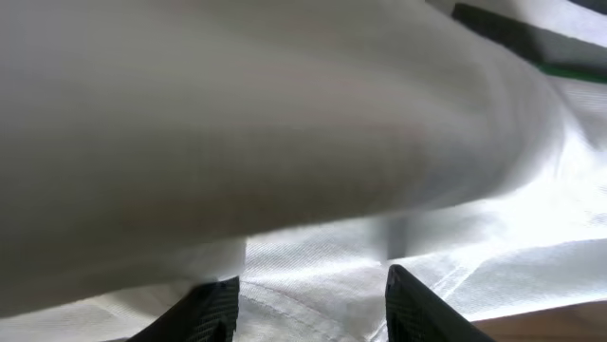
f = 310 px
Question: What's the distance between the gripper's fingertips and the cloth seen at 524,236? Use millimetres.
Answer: About 92 mm from the cloth seen at 524,236.

